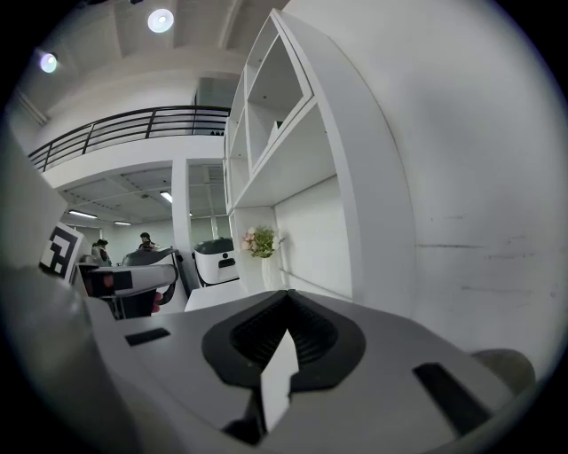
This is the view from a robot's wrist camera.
(1) Which is the more faraway one, pixel column 275, row 196 or pixel column 403, row 246?
A: pixel column 275, row 196 B: pixel column 403, row 246
Solution: A
(2) Guess how far pixel column 354, row 262 is from the lens.
A: 11.7 centimetres B: 22.3 centimetres C: 6.1 centimetres
Solution: A
(3) Of pixel column 310, row 263 and pixel column 174, row 166, which sits deeper in the scene?
A: pixel column 310, row 263 B: pixel column 174, row 166
Solution: B
(4) Pixel column 310, row 263 from pixel column 275, row 196, distance?
A: 21.1 centimetres B: 34.2 centimetres
Solution: B
